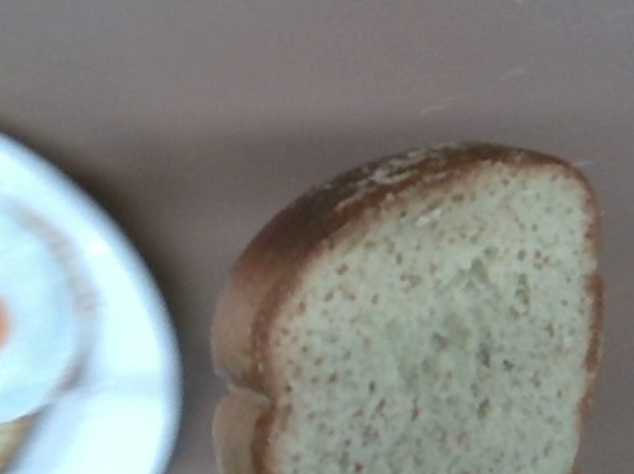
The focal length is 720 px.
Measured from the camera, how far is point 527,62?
303mm

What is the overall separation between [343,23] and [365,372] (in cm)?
17.6

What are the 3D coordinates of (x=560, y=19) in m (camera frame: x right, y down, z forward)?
(0.101, -0.089, 0.300)

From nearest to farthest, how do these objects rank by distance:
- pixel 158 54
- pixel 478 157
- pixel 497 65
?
pixel 478 157, pixel 158 54, pixel 497 65

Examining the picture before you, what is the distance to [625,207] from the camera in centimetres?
33.4

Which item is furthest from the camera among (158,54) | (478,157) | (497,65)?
(497,65)

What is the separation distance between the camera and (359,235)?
0.467ft

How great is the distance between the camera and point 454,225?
0.155 m

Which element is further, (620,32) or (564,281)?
(620,32)

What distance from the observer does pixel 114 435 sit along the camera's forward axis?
0.296m

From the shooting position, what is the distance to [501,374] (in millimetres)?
172

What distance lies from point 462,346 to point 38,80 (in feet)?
0.636

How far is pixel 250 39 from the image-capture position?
0.283m

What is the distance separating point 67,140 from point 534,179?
0.188 meters

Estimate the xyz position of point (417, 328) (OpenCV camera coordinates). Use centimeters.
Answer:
(2.2, 2.0, 15.5)

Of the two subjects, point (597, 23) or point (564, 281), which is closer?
point (564, 281)

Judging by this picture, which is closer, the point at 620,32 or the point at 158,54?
the point at 158,54

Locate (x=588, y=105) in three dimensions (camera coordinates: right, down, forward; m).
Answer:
(0.118, -0.057, 0.314)

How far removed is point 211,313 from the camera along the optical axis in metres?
0.316

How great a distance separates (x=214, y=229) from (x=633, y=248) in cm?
19.9

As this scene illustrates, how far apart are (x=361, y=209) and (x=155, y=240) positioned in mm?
175

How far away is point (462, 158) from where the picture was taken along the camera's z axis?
0.161 meters

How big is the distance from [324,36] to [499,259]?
15.3cm
